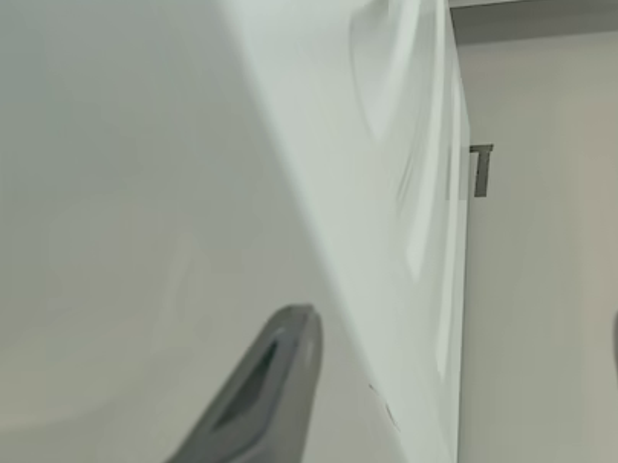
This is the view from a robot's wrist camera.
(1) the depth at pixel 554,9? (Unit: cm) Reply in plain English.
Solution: Measured from the camera, pixel 554,9 is 92.5 cm away.
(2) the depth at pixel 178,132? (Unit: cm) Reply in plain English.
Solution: Measured from the camera, pixel 178,132 is 24.7 cm away.
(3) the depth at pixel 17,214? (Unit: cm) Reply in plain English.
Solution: Measured from the camera, pixel 17,214 is 27.9 cm away.
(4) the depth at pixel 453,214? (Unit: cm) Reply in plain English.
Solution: Measured from the camera, pixel 453,214 is 59.9 cm away.
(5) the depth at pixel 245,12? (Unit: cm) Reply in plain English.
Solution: Measured from the camera, pixel 245,12 is 22.3 cm away.
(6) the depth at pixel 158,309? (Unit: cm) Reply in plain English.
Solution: Measured from the camera, pixel 158,309 is 30.5 cm away.
